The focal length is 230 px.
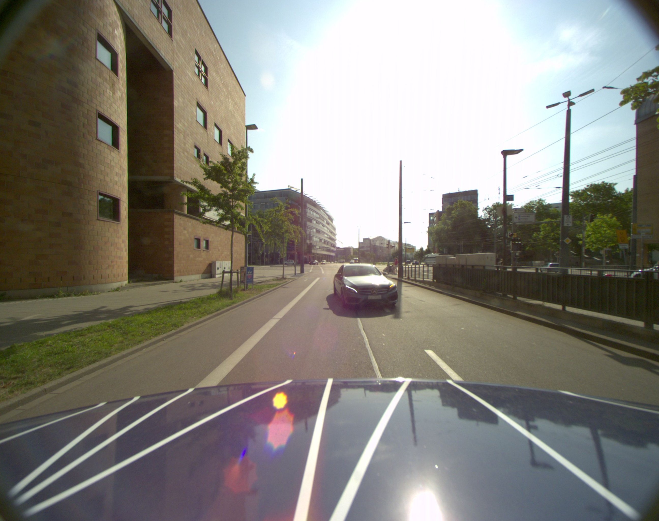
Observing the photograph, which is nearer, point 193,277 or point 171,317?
point 171,317

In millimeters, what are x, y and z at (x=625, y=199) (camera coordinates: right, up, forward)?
(63331, 13648, 49716)

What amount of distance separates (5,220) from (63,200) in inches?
62.0

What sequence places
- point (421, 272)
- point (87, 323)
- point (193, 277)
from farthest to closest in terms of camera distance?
point (193, 277)
point (421, 272)
point (87, 323)

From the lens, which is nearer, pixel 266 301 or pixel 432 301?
pixel 432 301

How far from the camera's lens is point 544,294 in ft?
18.7

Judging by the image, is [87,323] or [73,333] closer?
[73,333]

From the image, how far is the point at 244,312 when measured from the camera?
7872 millimetres

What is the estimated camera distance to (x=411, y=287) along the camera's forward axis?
44.3 ft

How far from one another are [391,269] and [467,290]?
16021 millimetres

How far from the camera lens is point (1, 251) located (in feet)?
24.7

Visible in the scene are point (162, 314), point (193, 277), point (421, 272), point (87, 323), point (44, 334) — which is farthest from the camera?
point (193, 277)

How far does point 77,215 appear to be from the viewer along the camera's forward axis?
353 inches

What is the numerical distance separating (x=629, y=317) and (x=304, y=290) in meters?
11.5

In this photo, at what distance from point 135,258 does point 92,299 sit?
6055mm

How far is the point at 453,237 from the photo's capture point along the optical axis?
7404 cm

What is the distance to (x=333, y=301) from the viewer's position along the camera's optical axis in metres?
9.54

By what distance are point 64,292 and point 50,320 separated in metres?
3.86

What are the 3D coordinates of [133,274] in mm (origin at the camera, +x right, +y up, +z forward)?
(-12149, -670, 14232)

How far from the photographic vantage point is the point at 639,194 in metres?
29.5

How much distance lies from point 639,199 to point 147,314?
51.2m

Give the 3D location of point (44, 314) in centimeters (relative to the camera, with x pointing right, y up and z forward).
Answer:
(-802, -144, 649)

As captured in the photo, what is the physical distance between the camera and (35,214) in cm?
803
